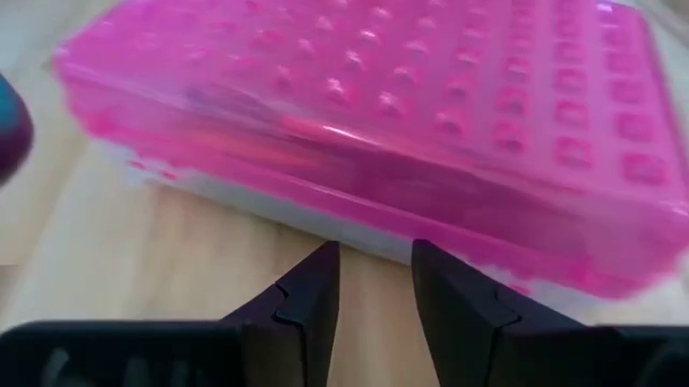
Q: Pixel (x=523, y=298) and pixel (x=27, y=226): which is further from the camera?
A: pixel (x=27, y=226)
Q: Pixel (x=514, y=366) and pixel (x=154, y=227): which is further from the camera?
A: pixel (x=154, y=227)
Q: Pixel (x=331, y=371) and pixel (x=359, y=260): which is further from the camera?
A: pixel (x=359, y=260)
